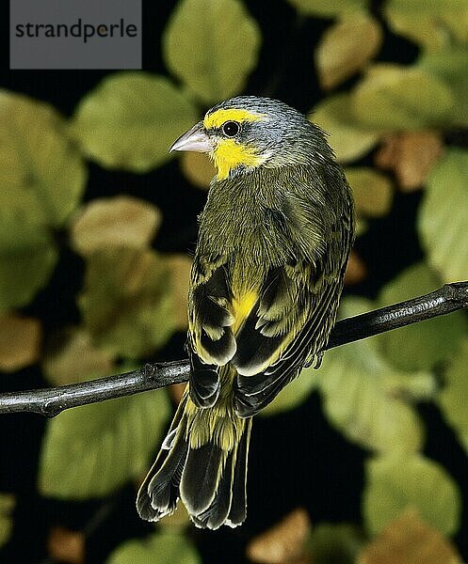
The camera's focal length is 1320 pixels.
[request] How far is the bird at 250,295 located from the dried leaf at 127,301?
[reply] 11.6 centimeters
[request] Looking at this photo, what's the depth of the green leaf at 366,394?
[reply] 45.9 centimeters
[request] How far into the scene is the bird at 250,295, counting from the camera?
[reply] 31.4 centimeters
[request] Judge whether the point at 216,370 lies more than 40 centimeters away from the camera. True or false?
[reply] false
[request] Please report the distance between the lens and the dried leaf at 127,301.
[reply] 42.3 centimeters
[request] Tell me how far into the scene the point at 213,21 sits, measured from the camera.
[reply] 41.3 centimeters
